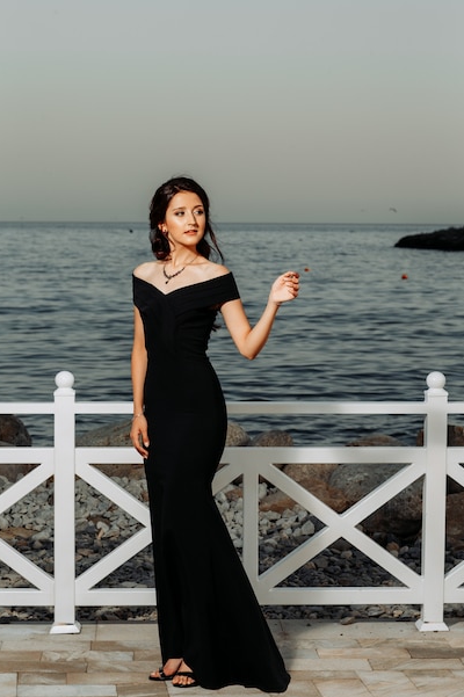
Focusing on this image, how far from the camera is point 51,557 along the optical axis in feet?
26.3

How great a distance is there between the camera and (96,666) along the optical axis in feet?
15.2

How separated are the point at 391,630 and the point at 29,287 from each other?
41.3 metres

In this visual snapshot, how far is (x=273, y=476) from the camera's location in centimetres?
501

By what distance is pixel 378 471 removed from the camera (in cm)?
946

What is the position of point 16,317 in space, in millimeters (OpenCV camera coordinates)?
(-6556, -954, 36619)

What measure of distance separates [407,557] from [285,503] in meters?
1.38

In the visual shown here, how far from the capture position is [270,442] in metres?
11.3

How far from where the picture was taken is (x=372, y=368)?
2703 cm

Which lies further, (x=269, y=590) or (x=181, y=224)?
(x=269, y=590)

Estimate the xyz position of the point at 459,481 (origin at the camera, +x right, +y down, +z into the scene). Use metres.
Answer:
(0.96, 0.56, 5.08)

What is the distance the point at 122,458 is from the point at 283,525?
400cm

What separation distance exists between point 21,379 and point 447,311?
20.6 m

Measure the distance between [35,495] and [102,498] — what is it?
2.02 feet

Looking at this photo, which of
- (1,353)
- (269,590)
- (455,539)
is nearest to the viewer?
(269,590)

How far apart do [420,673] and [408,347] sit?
26215mm

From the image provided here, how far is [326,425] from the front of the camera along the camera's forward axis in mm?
18067

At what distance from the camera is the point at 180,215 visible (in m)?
4.29

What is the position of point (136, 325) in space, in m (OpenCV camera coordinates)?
(-0.35, -0.08, 4.40)

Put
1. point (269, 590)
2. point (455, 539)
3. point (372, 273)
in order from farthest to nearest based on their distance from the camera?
point (372, 273) → point (455, 539) → point (269, 590)

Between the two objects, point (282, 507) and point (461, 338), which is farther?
point (461, 338)

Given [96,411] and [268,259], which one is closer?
[96,411]

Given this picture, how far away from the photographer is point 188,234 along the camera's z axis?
4.29 m
